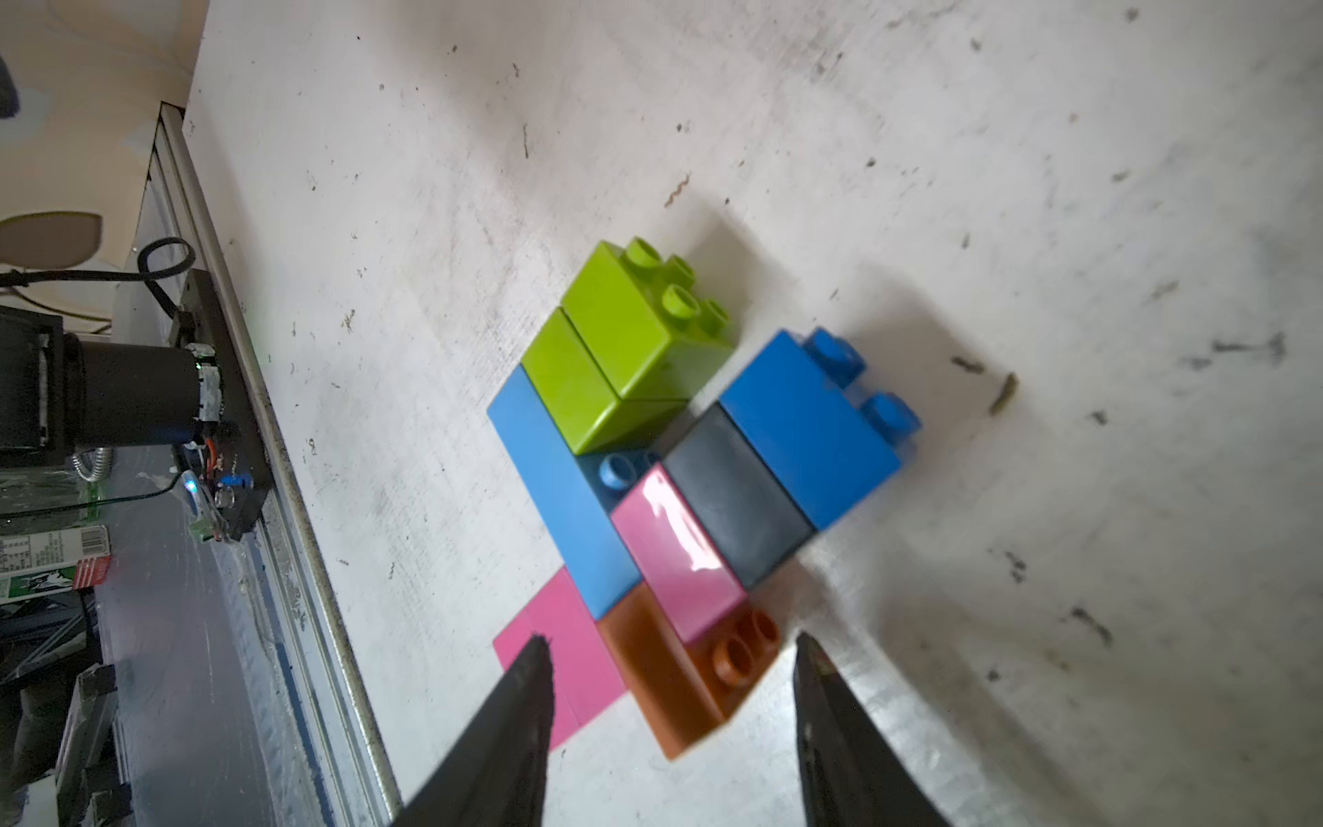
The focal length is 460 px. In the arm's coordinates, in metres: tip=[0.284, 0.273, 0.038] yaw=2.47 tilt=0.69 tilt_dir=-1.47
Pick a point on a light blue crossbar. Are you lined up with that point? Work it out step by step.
Light blue crossbar: at (566, 494)
Spot straight below the gripper: (680, 663)
Error right in the image ≈ -0.034 m
Error up in the image ≈ 0.029 m
Image right, in the arm's axes = (cos(yaw), sin(yaw)) = (cos(2.47), sin(2.47)) = (-0.783, 0.622)
Image up, in the arm's axes = (-sin(yaw), cos(yaw)) = (-0.622, -0.783)
Move = error right × image right + error up × image up = -0.034 × (-0.783, 0.622) + 0.029 × (-0.622, -0.783) = (0.009, -0.044) m
New position = tip + move = (0.284, 0.273) + (0.009, -0.044) = (0.293, 0.229) m
Length of the move = √(0.009² + (-0.044)²) = 0.045 m
Lined up (within 0.02 m)? 0.045 ≥ 0.02, so no
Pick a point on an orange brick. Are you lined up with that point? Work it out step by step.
Orange brick: at (680, 687)
Spot straight below the gripper: (680, 663)
Error right in the image ≈ 0.000 m
Error up in the image ≈ -0.005 m
Image right, in the arm's axes = (cos(yaw), sin(yaw)) = (cos(2.47), sin(2.47)) = (-0.783, 0.622)
Image up, in the arm's axes = (-sin(yaw), cos(yaw)) = (-0.622, -0.783)
Move = error right × image right + error up × image up = 0.000 × (-0.783, 0.622) + (-0.005) × (-0.622, -0.783) = (0.003, 0.004) m
New position = tip + move = (0.284, 0.273) + (0.003, 0.004) = (0.287, 0.277) m
Length of the move = √(0.003² + 0.004²) = 0.005 m
Lined up (within 0.02 m)? 0.005 < 0.02, so yes
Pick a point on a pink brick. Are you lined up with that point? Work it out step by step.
Pink brick: at (673, 553)
Spot straight below the gripper: (680, 663)
Error right in the image ≈ -0.003 m
Error up in the image ≈ 0.021 m
Image right, in the arm's axes = (cos(yaw), sin(yaw)) = (cos(2.47), sin(2.47)) = (-0.783, 0.622)
Image up, in the arm's axes = (-sin(yaw), cos(yaw)) = (-0.622, -0.783)
Move = error right × image right + error up × image up = -0.003 × (-0.783, 0.622) + 0.021 × (-0.622, -0.783) = (-0.011, -0.018) m
New position = tip + move = (0.284, 0.273) + (-0.011, -0.018) = (0.273, 0.255) m
Length of the move = √((-0.011)² + (-0.018)²) = 0.021 m
Lined up (within 0.02 m)? 0.021 ≥ 0.02, so no
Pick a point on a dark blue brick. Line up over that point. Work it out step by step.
Dark blue brick: at (801, 429)
Spot straight below the gripper: (680, 663)
Error right in the image ≈ 0.025 m
Error up in the image ≈ 0.046 m
Image right, in the arm's axes = (cos(yaw), sin(yaw)) = (cos(2.47), sin(2.47)) = (-0.783, 0.622)
Image up, in the arm's axes = (-sin(yaw), cos(yaw)) = (-0.622, -0.783)
Move = error right × image right + error up × image up = 0.025 × (-0.783, 0.622) + 0.046 × (-0.622, -0.783) = (-0.048, -0.020) m
New position = tip + move = (0.284, 0.273) + (-0.048, -0.020) = (0.236, 0.253) m
Length of the move = √((-0.048)² + (-0.020)²) = 0.052 m
Lined up before moving (within 0.02 m)? 0.052 ≥ 0.02, so no
